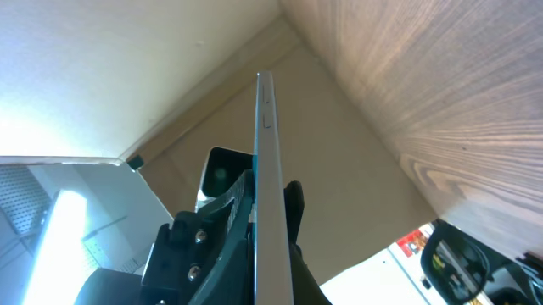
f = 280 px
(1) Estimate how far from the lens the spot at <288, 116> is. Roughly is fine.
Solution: 867 millimeters.
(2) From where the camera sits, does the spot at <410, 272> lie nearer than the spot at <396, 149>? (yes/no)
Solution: No.
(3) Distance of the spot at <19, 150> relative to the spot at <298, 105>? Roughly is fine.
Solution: 732 millimeters.
